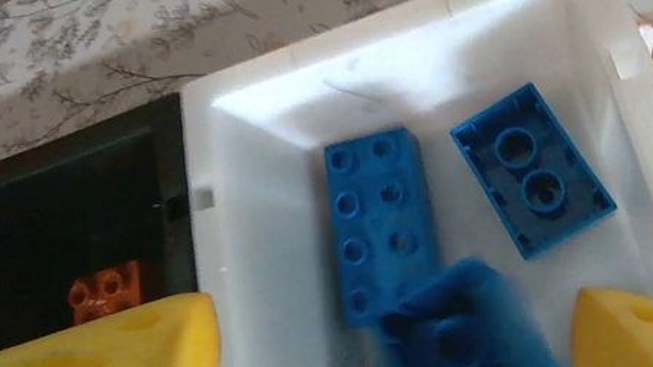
**Question:** To grasp the blue lego near (537,180), what opening width is needed?
**Answer:** roughly 1.2 inches

**Question:** What is the real-world size of the blue lego near (537,180) at its longest?
**Answer:** It comes to about 1.8 inches.

**Question:** Give the depth of the white bin near (547,21) relative to the camera.
**Answer:** The white bin near (547,21) sits about 5.9 inches away.

**Question:** How far from the camera would you say the blue lego near (537,180) is?
**Answer:** 6.8 inches or so.

